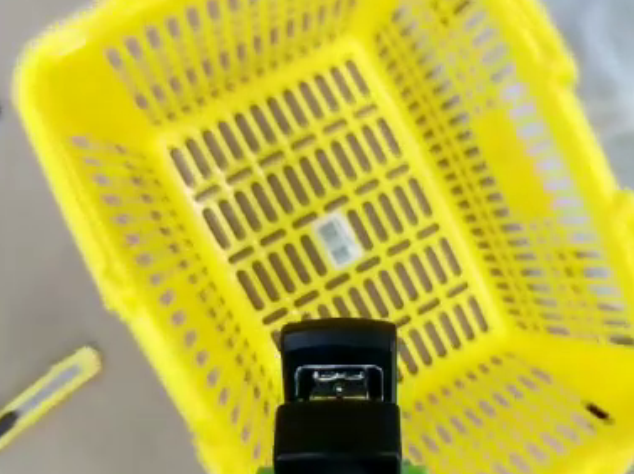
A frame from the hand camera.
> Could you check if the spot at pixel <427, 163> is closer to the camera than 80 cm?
yep
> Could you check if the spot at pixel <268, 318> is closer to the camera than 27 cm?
nope
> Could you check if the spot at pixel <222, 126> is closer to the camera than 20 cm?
nope
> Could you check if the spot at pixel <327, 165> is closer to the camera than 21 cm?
nope
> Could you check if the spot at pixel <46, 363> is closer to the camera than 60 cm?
yep
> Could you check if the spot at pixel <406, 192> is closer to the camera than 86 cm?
yep
